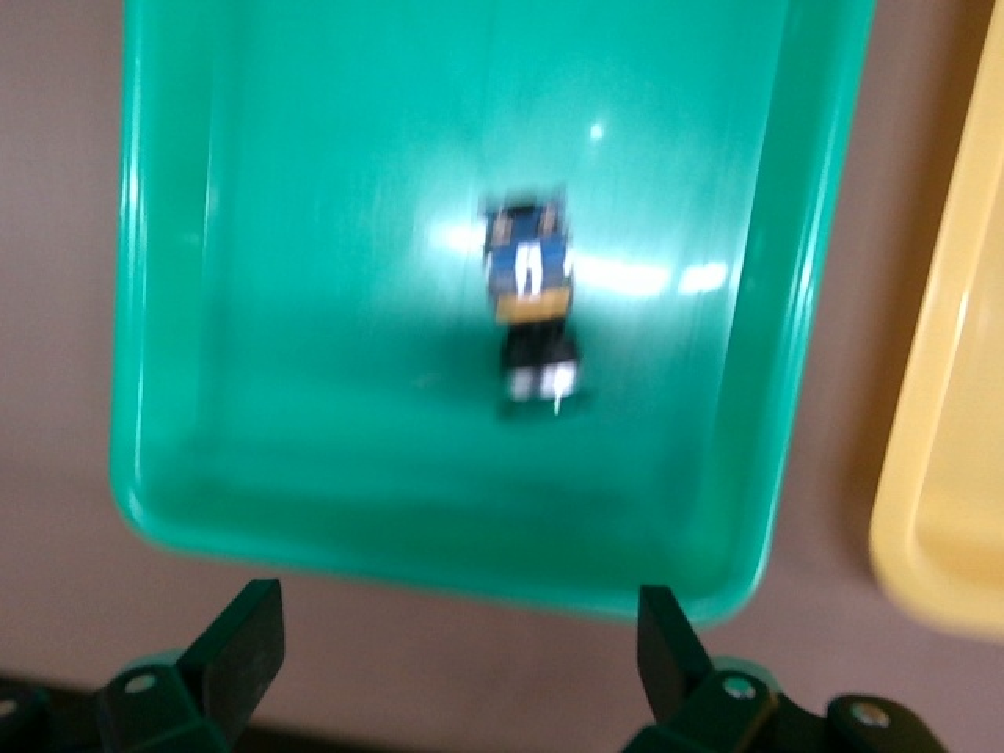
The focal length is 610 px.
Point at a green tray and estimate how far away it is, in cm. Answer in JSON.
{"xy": [237, 314], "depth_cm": 24.8}
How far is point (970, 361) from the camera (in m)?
0.229
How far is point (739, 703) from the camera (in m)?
0.100
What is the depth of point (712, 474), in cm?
23.8
